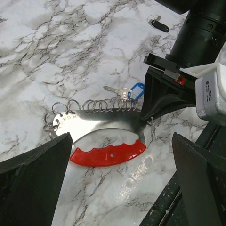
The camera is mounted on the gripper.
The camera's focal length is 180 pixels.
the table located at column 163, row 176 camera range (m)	0.283
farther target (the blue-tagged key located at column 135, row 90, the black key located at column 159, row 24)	black key
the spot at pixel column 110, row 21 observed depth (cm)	39.4
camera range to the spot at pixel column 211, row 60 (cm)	20.9
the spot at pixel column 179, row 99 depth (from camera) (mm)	206
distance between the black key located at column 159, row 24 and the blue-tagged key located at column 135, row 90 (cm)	20.9
